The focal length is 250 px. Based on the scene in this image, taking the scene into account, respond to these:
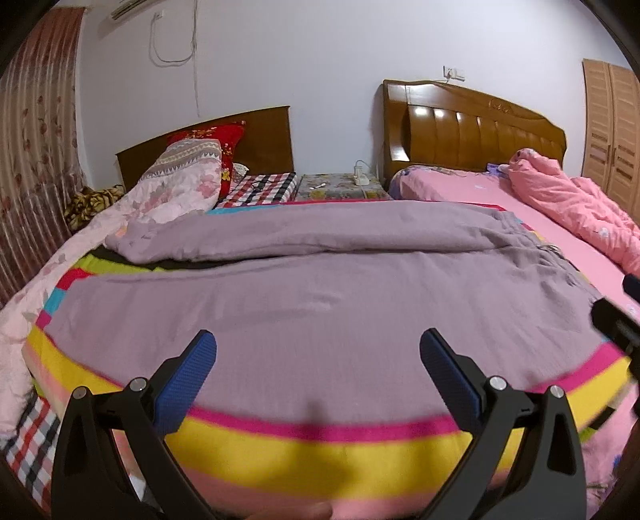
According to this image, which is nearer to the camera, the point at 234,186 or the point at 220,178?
the point at 220,178

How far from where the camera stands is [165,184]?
1.12m

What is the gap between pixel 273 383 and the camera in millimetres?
193

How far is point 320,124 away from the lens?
142.3 centimetres

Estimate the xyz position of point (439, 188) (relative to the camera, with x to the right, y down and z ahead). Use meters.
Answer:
(0.540, -0.339, 0.978)

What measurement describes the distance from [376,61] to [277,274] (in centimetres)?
162.1

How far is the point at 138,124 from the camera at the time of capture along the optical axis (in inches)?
51.46

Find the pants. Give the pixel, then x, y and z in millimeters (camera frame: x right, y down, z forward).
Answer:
[320,296], at (2, 37, 283)

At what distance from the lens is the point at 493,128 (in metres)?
1.21

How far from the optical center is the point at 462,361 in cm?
7.8

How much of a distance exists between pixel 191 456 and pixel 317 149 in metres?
1.66

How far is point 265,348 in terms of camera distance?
224mm

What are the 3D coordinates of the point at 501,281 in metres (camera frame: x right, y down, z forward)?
(0.248, 0.024, 0.269)

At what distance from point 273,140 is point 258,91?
364 mm

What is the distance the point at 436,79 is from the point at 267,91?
114.5 centimetres

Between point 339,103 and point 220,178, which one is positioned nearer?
point 220,178

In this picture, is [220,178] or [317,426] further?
[220,178]

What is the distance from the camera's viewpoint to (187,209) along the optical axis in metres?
0.94
